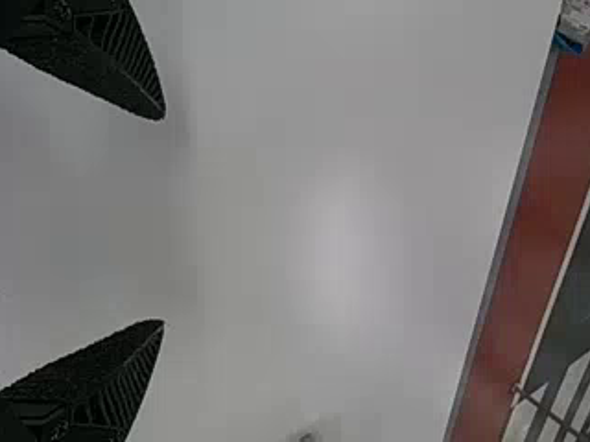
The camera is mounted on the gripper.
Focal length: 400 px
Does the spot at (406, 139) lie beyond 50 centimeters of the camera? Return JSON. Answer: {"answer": false}
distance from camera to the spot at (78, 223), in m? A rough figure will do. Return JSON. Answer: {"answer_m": 0.23}
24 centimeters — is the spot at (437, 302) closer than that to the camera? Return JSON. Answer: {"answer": false}
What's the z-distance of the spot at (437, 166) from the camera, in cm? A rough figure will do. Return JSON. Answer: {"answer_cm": 36}
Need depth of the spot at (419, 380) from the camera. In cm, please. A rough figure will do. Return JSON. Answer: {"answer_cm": 50}
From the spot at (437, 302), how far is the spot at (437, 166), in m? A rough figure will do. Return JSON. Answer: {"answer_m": 0.17}
